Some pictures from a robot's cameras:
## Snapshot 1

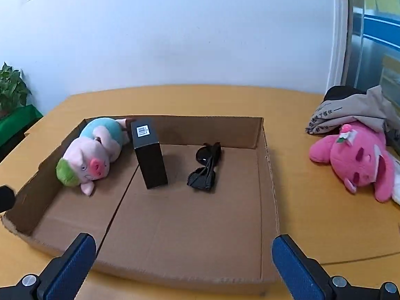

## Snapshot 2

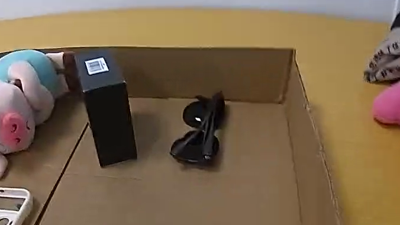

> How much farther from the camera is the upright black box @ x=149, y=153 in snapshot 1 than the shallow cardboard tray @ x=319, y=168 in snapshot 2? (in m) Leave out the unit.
0.082
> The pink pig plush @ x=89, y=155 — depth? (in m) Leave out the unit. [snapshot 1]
0.378
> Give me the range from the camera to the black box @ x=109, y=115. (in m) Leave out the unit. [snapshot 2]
0.364
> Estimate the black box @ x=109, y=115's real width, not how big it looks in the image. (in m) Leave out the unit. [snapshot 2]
0.044
